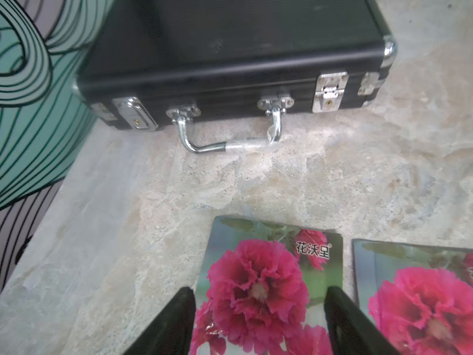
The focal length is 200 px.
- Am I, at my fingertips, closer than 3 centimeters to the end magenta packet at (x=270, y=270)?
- no
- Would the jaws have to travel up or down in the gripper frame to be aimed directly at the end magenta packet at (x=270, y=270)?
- down
